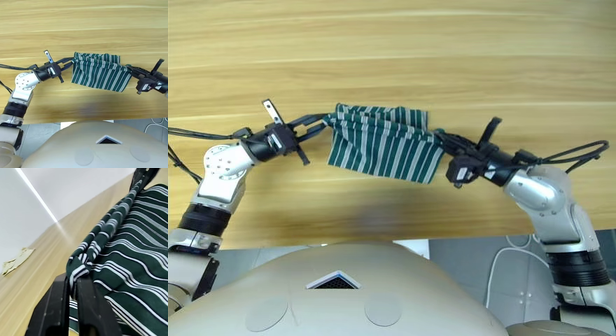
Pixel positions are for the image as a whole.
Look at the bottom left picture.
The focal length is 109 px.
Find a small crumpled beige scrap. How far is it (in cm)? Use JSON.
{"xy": [17, 261], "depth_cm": 65.0}
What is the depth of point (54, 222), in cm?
100.6
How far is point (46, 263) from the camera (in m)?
0.39
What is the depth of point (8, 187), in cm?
75.2
